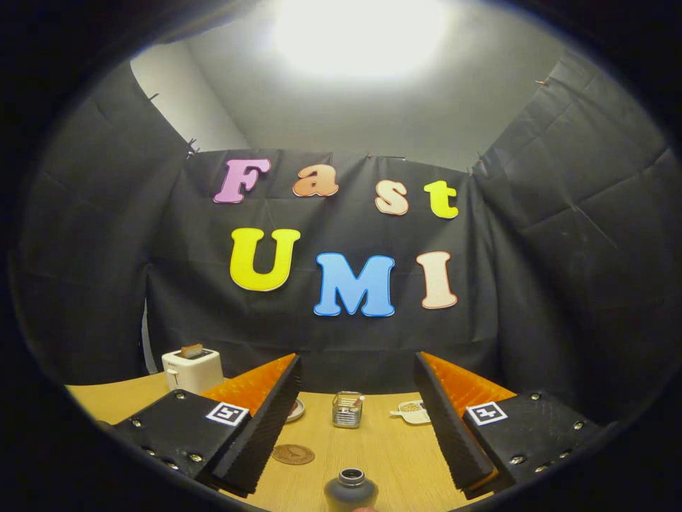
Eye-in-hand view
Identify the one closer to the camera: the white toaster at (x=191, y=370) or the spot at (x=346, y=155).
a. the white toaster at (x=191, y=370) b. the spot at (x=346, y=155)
a
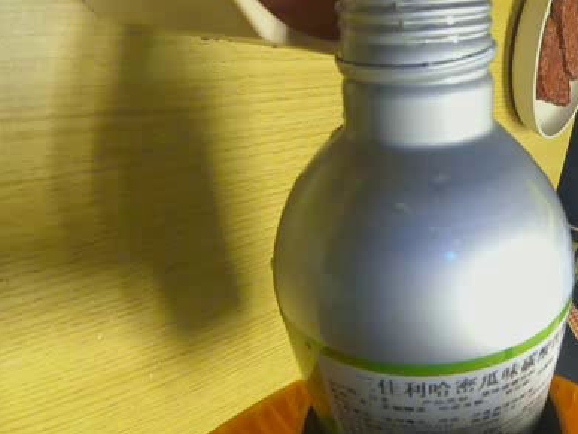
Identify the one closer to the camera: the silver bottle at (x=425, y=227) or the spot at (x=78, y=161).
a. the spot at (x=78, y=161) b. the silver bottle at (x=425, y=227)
b
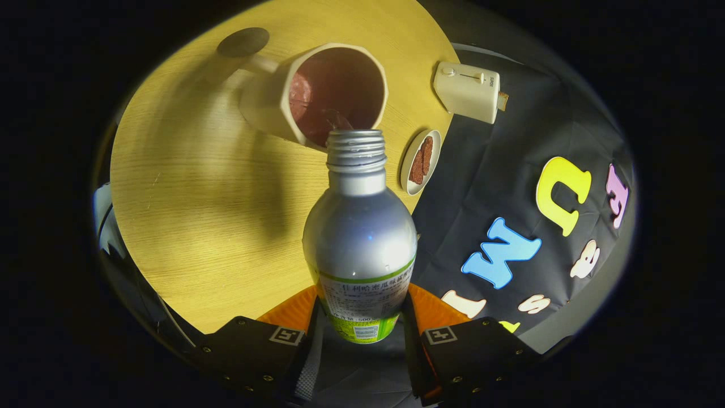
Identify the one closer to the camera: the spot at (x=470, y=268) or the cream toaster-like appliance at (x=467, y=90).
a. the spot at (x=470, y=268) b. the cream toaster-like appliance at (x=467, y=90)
b
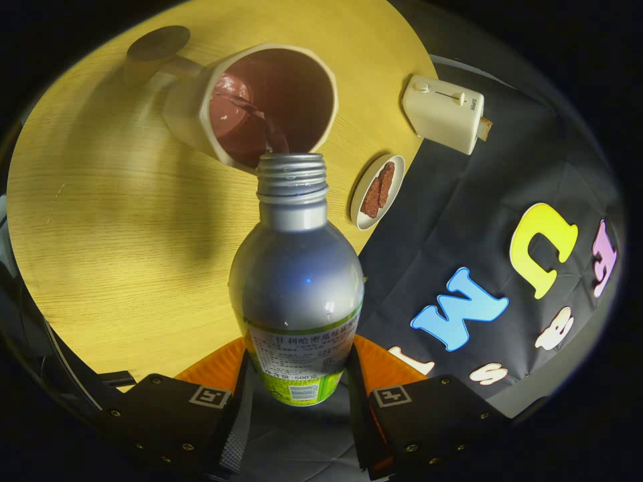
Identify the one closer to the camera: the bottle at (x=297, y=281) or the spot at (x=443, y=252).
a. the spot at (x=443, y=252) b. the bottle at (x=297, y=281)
b
